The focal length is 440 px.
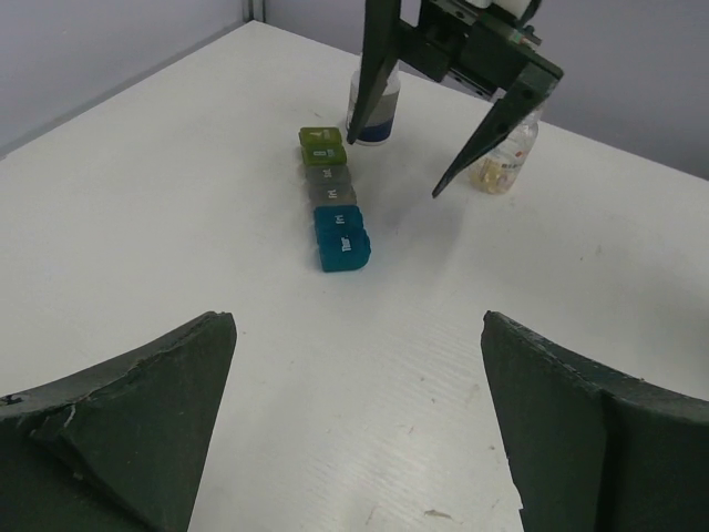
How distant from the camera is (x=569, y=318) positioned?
359 mm

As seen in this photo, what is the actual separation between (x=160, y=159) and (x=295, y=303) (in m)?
0.215

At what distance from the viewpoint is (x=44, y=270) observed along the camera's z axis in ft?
1.077

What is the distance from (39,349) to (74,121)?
26.9 cm

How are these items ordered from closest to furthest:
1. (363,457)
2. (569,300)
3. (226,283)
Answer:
(363,457), (226,283), (569,300)

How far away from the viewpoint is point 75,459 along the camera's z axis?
0.070 metres

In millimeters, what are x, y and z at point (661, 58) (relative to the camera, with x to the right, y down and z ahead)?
(352, -244, 493)

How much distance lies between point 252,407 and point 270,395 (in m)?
0.014

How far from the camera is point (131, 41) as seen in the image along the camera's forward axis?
1.672 ft

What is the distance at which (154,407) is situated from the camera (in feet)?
0.314

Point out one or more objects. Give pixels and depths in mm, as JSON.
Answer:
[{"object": "table", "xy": [156, 178], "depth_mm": 404}]

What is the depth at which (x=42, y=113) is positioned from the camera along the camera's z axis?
451 mm

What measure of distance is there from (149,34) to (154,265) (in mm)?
353

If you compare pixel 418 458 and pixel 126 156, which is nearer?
pixel 418 458

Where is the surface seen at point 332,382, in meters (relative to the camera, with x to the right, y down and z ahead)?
(-0.015, 0.078, 0.300)

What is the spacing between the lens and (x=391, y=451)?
276 millimetres

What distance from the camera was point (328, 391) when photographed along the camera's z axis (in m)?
0.296

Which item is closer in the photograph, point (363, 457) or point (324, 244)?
point (363, 457)
